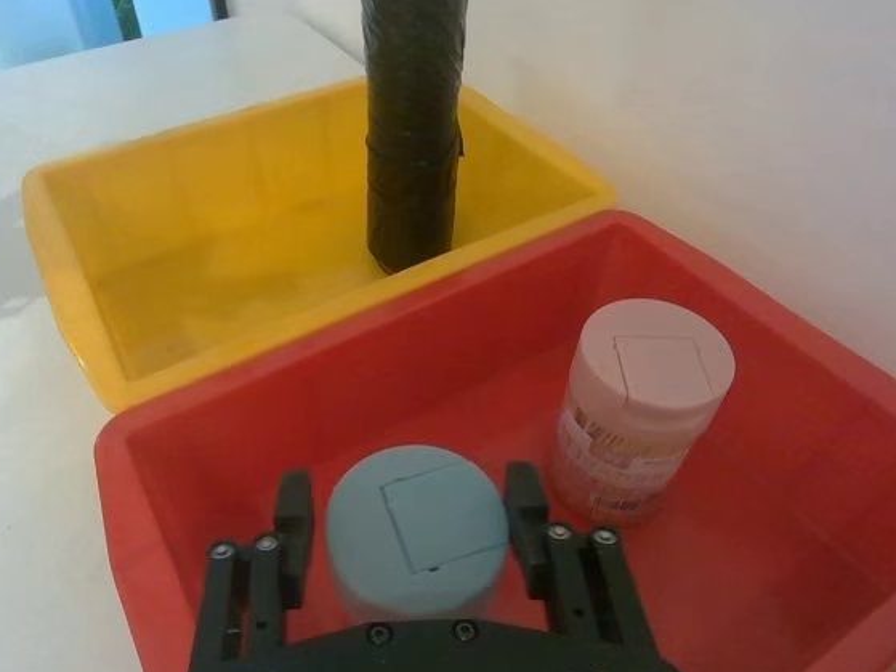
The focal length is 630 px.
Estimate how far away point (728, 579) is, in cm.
23.3
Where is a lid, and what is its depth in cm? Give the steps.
Position in the image: (653, 363)
Opposite edges: (578, 345), (732, 379)
Size in the image = √((732 - 578)² + (379 - 345)²) = 158 px
Physical size ≈ 4.8 cm
Distance from the camera = focal length · physical size / size in the image = 630 · 4.8 / 158 = 19.1 cm
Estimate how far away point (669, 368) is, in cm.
20.0
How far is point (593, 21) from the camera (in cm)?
32.4
